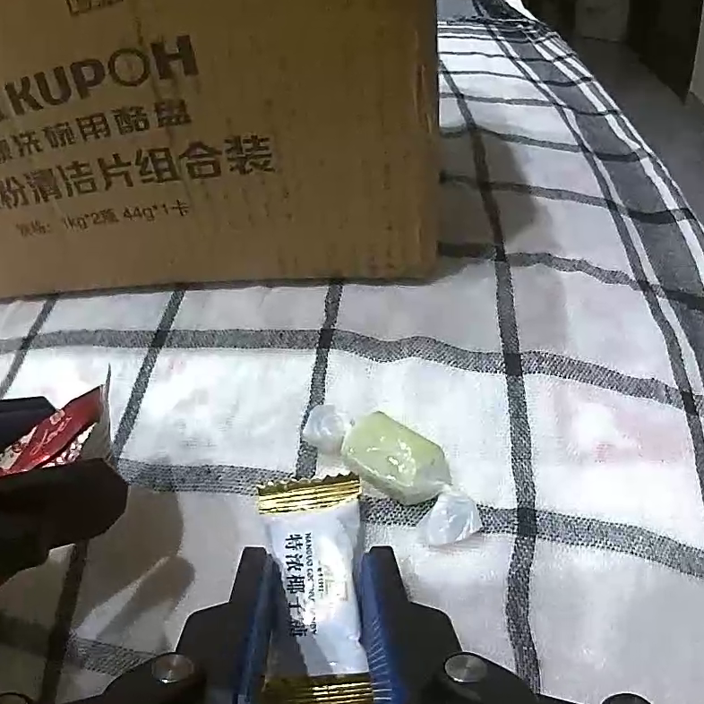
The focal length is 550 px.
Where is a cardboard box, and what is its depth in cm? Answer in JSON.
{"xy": [171, 67], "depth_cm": 12.6}
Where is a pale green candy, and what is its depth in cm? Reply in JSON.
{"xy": [385, 450], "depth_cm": 13.9}
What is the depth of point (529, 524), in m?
0.131
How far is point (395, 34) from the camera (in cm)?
11.3
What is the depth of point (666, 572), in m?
0.117
